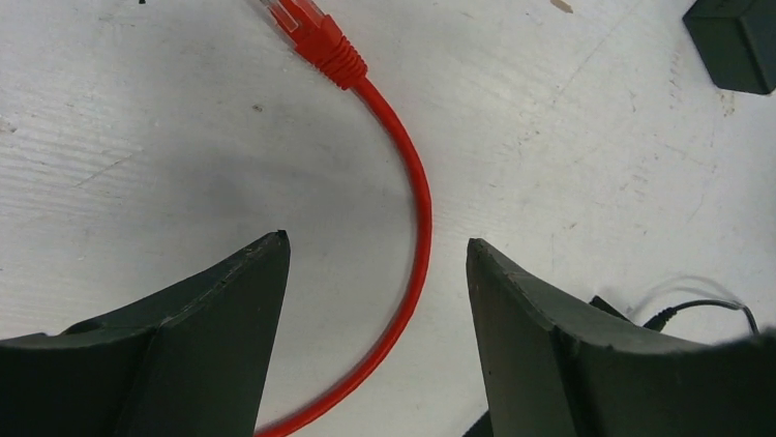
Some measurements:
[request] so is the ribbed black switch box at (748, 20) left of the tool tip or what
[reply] no
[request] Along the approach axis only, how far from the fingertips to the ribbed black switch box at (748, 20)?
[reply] 8.9 cm
